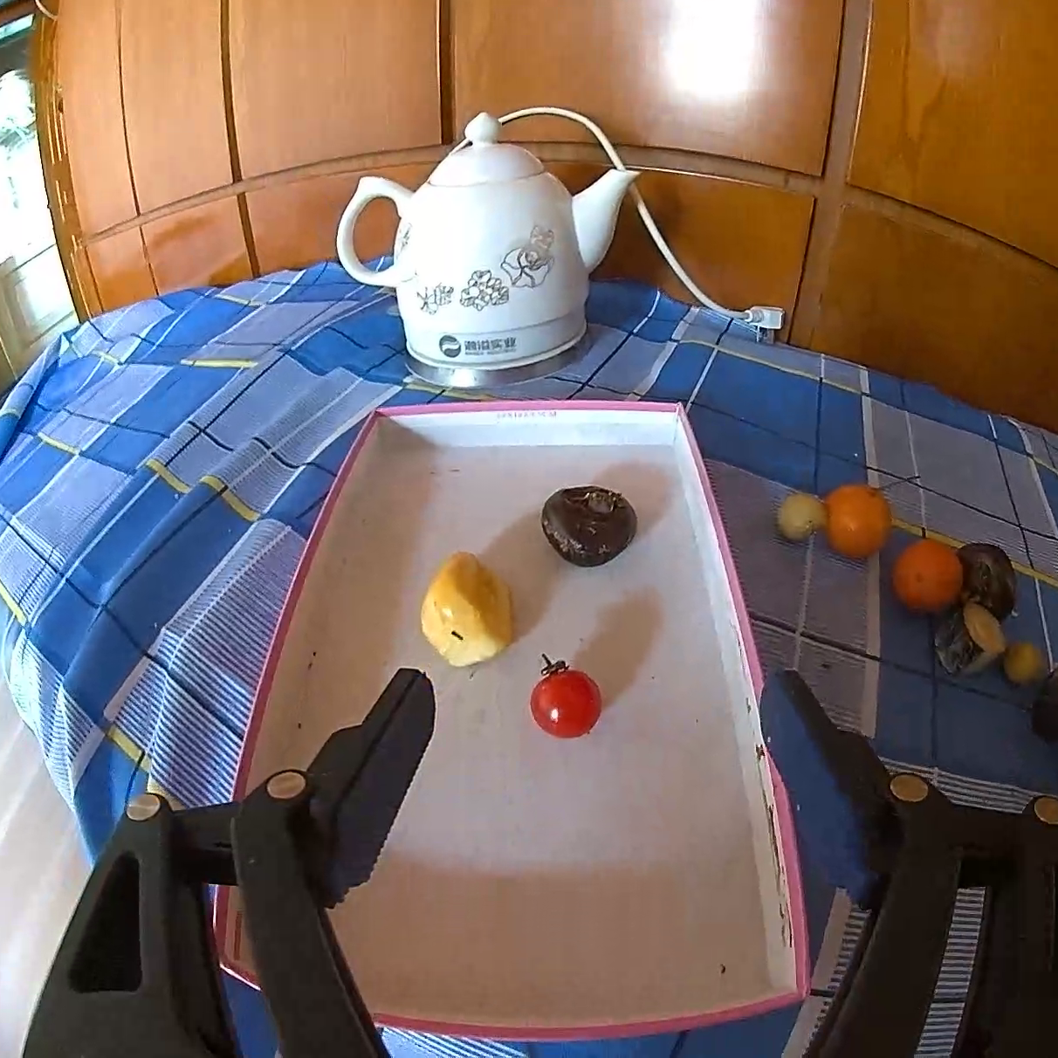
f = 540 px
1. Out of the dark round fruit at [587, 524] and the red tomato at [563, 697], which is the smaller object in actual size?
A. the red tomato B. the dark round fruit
A
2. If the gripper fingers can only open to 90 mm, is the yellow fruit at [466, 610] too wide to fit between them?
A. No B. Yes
A
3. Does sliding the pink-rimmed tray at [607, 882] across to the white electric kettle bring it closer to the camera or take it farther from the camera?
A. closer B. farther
B
